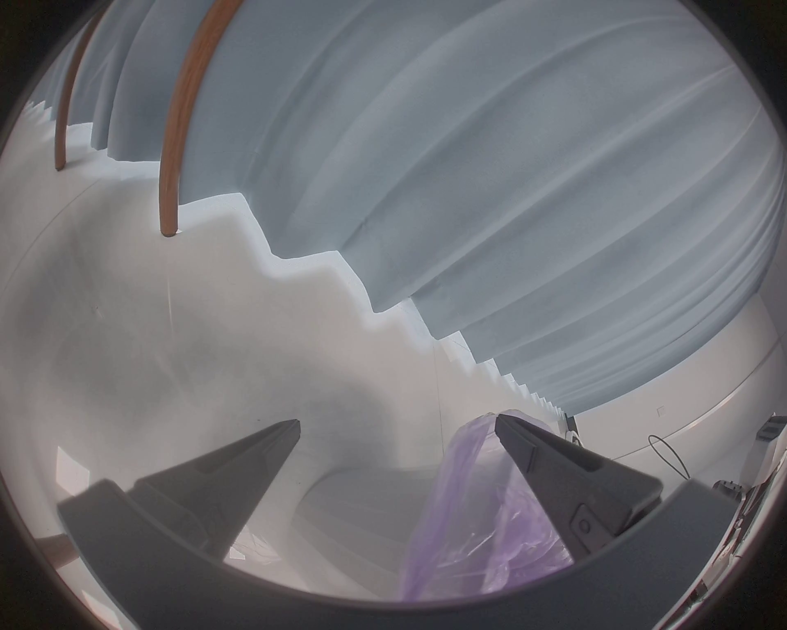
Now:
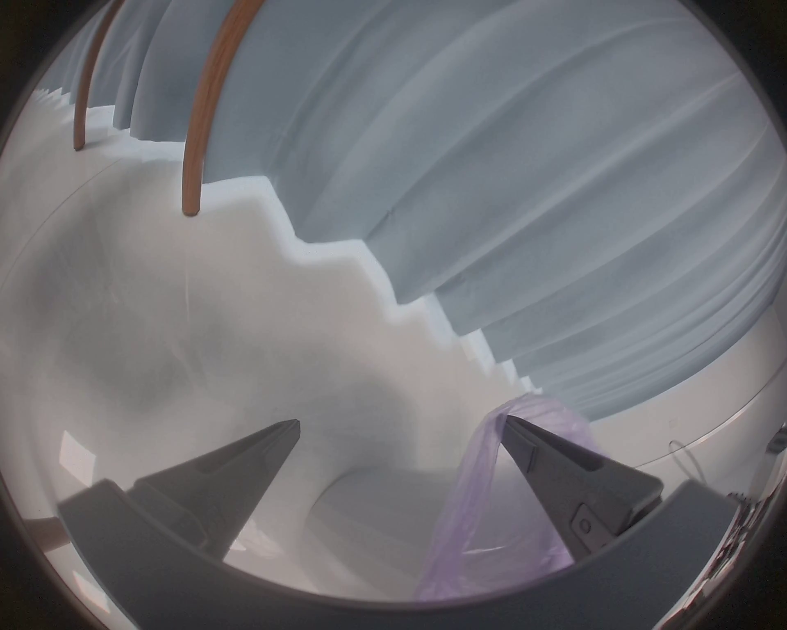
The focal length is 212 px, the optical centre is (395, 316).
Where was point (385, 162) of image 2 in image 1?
[354, 177]
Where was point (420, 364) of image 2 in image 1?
[398, 368]
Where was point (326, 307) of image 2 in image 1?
[303, 318]
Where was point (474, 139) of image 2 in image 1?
[441, 149]
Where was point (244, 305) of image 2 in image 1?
[225, 320]
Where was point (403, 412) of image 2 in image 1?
[383, 415]
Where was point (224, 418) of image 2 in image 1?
[212, 427]
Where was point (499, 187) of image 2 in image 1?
[465, 196]
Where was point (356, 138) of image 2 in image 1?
[324, 156]
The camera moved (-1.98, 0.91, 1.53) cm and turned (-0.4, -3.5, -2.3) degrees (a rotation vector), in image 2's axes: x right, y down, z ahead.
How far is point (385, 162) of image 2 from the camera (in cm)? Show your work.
Same point in image 1: (354, 177)
Lens distortion: too large to triangulate
Depth ~ 23.8 cm
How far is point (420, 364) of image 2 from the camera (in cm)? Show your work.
Same point in image 1: (398, 368)
Lens distortion: small
Without the rotation = (398, 368) rotated by (0.4, 3.5, 2.3) degrees = (409, 367)
Parallax in x = 409 - 420 = -11 px
Pixels from centre = 409 - 395 = 14 px
Depth = (focal length * move right - pixels from centre * move ahead) / parallax = (212 * (-1.98) - 14 * 1.53) / (-11) = (-419.76 - 21.42) / (-11) = -441.18 / (-11) = 40.1 cm
